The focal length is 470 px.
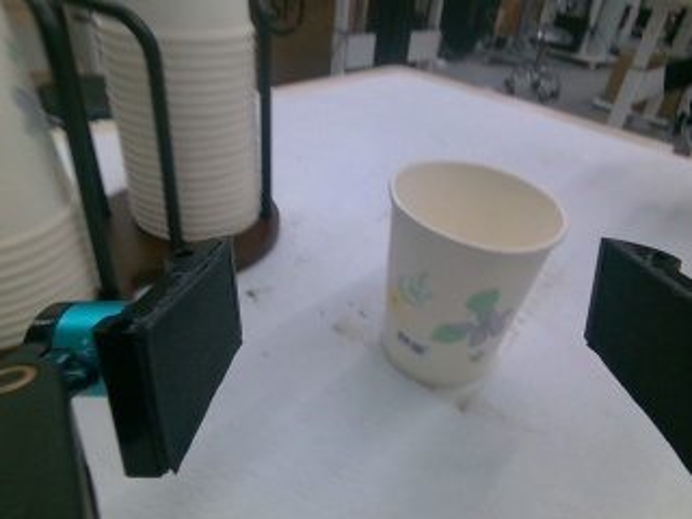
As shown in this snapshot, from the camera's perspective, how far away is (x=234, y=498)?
16.0cm

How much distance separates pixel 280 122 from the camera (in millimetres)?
462

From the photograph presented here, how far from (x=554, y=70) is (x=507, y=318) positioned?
4380mm

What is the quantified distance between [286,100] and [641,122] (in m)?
3.057

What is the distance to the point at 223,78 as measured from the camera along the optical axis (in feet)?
0.737

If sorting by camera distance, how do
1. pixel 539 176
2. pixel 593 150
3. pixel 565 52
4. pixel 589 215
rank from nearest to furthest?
1. pixel 589 215
2. pixel 539 176
3. pixel 593 150
4. pixel 565 52

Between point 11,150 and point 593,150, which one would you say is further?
point 593,150

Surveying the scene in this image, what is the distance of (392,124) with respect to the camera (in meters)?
0.492

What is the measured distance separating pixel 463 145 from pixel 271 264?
0.274m

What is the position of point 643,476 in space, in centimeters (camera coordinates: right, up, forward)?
(11.7, -8.6, 17.7)

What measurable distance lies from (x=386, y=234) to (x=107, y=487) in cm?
20.6

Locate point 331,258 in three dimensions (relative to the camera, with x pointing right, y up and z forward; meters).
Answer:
(-0.008, 0.001, 0.281)

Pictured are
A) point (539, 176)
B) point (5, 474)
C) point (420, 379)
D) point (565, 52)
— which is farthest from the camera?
point (565, 52)

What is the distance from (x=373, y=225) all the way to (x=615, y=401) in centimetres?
17.5

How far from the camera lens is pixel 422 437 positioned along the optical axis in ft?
0.607

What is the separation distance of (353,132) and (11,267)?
0.332 meters

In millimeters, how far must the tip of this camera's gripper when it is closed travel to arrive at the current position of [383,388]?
103

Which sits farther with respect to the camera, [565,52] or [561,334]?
[565,52]

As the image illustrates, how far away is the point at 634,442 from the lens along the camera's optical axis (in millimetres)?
191

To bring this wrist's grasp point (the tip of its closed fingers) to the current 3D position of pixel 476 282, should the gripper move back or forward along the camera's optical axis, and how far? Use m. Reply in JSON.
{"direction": "forward", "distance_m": 0.055}

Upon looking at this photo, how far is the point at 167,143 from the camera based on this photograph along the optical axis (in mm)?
209

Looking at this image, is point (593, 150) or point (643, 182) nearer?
point (643, 182)

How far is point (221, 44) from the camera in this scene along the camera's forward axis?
0.216 metres

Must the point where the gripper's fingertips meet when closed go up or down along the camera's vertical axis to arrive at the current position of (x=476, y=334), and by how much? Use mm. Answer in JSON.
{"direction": "down", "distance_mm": 23}

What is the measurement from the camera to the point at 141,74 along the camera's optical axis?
0.212 m

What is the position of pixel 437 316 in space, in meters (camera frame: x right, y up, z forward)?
(0.037, -0.023, 0.184)

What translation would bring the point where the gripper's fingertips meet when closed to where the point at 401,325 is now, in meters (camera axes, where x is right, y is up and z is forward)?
(0.008, -0.021, 0.088)
